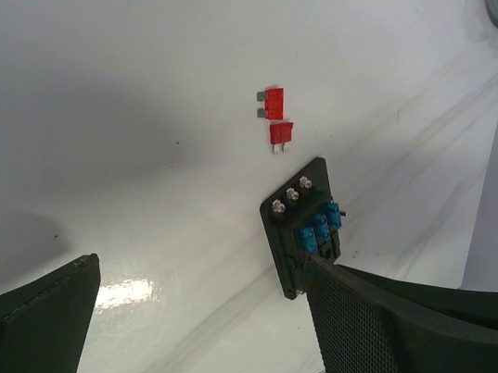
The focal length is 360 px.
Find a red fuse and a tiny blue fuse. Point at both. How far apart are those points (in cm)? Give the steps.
Red fuse: pixel (280, 130), depth ~ 22.7 cm
Tiny blue fuse: pixel (307, 232), depth ~ 22.9 cm
Offset across the image ~ 6.6 cm
Depth offset = 22.9 - 22.7 = 0.2 cm
Straight-line distance = sqrt(offset across the image**2 + depth offset**2) = sqrt(6.6**2 + 0.2**2) = 6.6 cm
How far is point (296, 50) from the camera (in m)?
0.227
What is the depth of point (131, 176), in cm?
17.1
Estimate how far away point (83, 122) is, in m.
0.152
